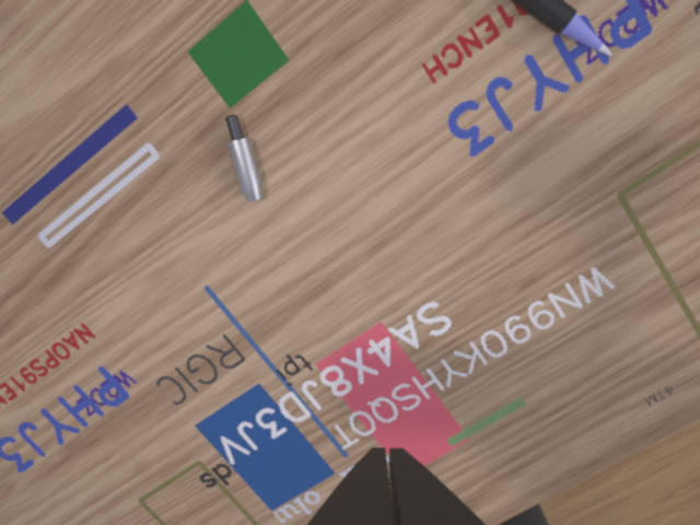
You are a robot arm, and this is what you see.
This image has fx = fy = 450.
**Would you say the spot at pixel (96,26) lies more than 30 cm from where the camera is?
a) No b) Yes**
a) No

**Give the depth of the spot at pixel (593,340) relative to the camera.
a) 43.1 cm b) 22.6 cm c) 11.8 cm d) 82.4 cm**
b) 22.6 cm

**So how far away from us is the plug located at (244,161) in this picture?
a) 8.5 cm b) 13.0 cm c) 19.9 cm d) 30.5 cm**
c) 19.9 cm

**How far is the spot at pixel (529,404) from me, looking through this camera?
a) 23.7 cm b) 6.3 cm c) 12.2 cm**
a) 23.7 cm

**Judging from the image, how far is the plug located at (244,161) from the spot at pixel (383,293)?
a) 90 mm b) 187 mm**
a) 90 mm

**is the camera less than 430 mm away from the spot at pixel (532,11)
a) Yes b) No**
a) Yes

